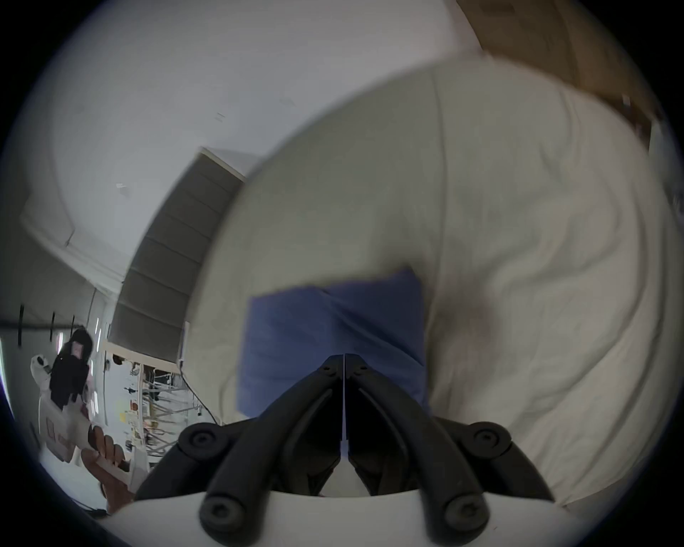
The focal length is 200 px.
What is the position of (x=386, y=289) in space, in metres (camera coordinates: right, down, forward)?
(0.041, 0.015, 0.185)

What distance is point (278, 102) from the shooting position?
70.2 centimetres

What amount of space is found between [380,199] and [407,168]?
60 mm

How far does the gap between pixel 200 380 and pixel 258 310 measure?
35.1cm

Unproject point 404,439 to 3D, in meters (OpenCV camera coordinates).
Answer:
(0.019, 0.050, 0.045)

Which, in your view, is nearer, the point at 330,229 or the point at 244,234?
the point at 330,229

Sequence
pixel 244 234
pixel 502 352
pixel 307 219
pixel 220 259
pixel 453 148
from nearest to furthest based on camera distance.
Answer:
1. pixel 502 352
2. pixel 453 148
3. pixel 307 219
4. pixel 244 234
5. pixel 220 259

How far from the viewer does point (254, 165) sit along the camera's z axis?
1.018 m

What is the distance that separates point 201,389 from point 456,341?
0.574 m

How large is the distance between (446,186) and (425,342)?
0.165 m

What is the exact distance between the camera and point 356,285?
21.1 centimetres

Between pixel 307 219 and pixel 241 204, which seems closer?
pixel 307 219

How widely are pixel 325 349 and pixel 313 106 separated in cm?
102.1

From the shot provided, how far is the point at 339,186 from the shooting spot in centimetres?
31.6

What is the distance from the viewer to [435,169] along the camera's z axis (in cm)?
20.8

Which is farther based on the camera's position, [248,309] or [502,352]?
[248,309]

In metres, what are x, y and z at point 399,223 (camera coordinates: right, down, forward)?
(0.063, -0.055, 0.211)

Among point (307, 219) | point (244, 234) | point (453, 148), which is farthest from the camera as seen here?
point (244, 234)

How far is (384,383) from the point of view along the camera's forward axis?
0.075m

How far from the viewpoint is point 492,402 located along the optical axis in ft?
0.319

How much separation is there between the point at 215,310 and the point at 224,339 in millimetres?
137

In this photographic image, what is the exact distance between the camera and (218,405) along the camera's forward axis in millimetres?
309

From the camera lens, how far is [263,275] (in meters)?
0.352
